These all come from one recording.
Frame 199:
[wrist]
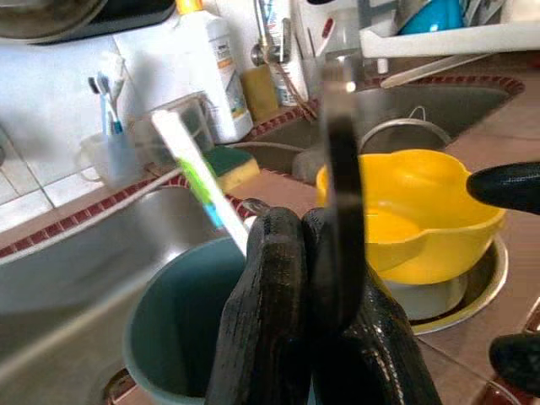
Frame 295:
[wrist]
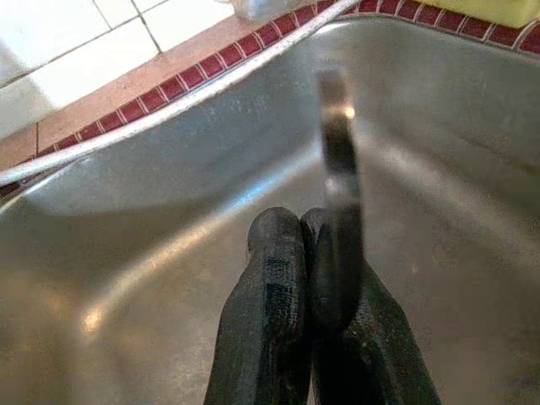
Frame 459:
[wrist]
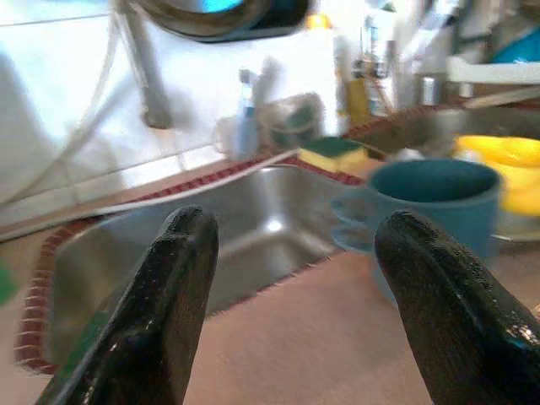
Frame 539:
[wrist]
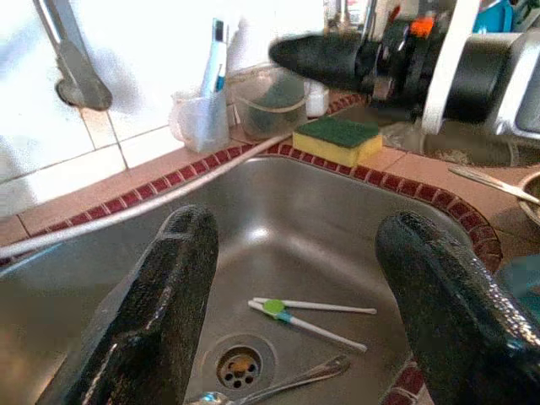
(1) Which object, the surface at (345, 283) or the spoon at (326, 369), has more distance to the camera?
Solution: the surface at (345, 283)
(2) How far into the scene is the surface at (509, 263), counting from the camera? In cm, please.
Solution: 25.0 centimetres
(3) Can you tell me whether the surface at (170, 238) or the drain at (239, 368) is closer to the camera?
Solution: the surface at (170, 238)
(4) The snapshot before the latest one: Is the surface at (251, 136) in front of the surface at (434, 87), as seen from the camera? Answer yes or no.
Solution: yes
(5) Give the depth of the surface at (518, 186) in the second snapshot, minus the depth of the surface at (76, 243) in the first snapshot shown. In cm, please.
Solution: -22.7 centimetres
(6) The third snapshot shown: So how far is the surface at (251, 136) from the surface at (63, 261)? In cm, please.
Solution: 36.5 centimetres
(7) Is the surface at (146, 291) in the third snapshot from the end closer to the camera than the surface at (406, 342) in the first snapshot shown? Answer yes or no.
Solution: no
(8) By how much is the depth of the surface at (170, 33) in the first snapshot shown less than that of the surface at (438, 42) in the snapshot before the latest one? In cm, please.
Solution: 24.7 centimetres
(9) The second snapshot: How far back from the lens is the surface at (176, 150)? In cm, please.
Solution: 30.6 centimetres
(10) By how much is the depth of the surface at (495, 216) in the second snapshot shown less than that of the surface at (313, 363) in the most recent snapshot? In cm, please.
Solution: 10.5 centimetres
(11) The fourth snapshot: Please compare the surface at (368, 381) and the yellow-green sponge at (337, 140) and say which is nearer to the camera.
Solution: the surface at (368, 381)
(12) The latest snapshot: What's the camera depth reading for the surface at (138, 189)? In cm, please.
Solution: 40.9 centimetres
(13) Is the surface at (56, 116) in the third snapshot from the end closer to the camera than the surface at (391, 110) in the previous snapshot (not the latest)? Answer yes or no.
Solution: yes
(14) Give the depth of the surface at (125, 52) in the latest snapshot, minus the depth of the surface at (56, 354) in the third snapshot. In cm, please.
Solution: 12.3 centimetres
